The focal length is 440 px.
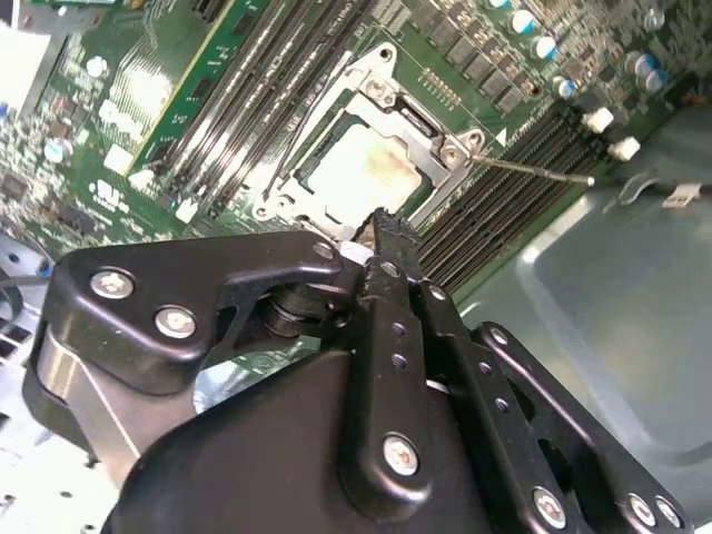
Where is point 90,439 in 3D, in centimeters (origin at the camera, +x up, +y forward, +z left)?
(-2.7, 6.6, 4.0)

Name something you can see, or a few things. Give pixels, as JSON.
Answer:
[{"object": "thin silver wire lever", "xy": [534, 169]}]

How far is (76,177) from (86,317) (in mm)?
184

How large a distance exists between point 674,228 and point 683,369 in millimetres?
62

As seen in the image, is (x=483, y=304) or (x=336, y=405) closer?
(x=336, y=405)

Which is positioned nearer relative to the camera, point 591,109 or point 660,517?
point 660,517

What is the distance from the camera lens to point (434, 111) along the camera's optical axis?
0.651 feet

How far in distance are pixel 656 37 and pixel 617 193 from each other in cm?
6.7

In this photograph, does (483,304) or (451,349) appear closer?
(451,349)

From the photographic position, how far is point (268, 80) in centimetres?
18.9

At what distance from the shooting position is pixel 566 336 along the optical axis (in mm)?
184

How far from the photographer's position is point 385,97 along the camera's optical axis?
0.633 ft

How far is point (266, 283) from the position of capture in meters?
0.10

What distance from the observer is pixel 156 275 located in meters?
0.08

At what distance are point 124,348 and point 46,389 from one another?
2.1 cm

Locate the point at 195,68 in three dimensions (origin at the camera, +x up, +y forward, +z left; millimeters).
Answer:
(72, 160, 58)

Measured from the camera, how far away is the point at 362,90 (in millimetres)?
190

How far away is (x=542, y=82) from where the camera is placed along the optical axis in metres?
0.19
